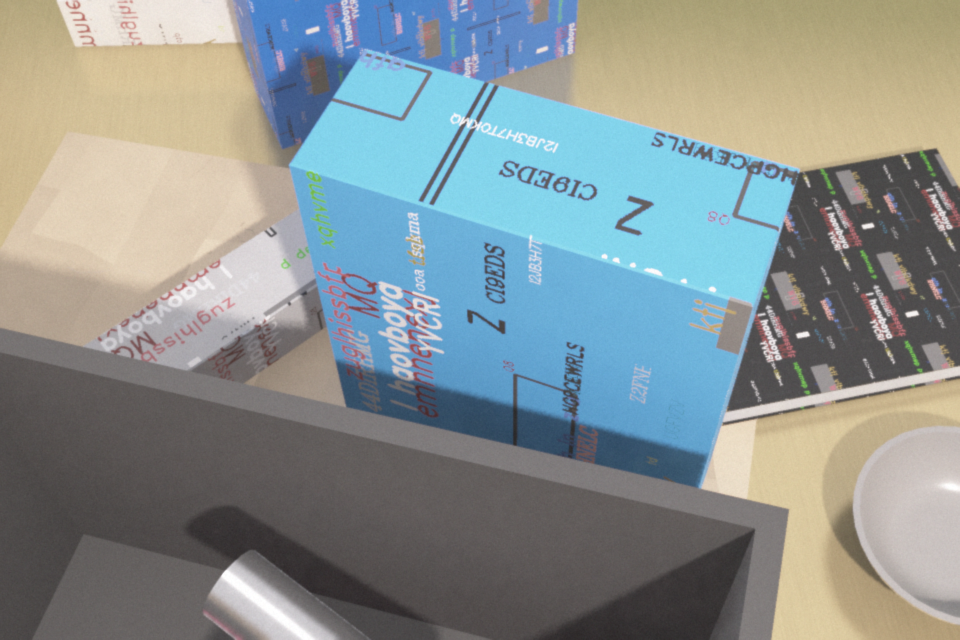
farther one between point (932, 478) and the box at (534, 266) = Point (932, 478)
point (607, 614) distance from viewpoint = 454 mm
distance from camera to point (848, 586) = 529 mm
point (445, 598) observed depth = 488 mm
